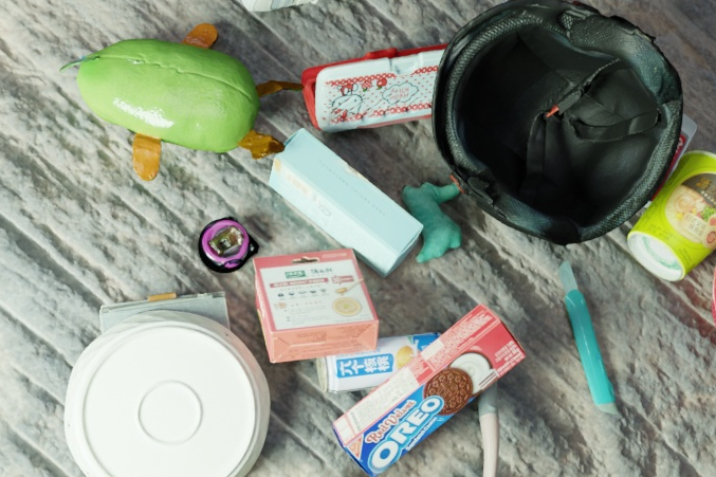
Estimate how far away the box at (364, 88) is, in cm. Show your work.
Endpoints: (302, 92), (437, 69)
Real size: about 15.5 cm
Size in the image = sqrt((437 - 302)^2 + (92 - 69)^2) = 137 px
Focal length: about 970 px
Depth = focal length * real size / size in the image = 970 * 15.5 / 137 = 109.7 cm
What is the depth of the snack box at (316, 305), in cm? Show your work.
Endpoints: (257, 312), (370, 296)
Real size: about 12.1 cm
Size in the image = sqrt((370 - 257)^2 + (312 - 296)^2) = 114 px
Depth = focal length * real size / size in the image = 970 * 12.1 / 114 = 103.0 cm
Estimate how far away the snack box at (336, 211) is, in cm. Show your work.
Endpoints: (277, 153), (406, 257)
Real size: about 18.1 cm
Size in the image = sqrt((406 - 277)^2 + (257 - 153)^2) = 166 px
Depth = focal length * real size / size in the image = 970 * 18.1 / 166 = 105.8 cm
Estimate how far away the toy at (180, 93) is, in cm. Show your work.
Endpoints: (62, 68), (300, 88)
Real size: about 25.7 cm
Size in the image = sqrt((300 - 62)^2 + (88 - 68)^2) = 239 px
Depth = focal length * real size / size in the image = 970 * 25.7 / 239 = 104.3 cm
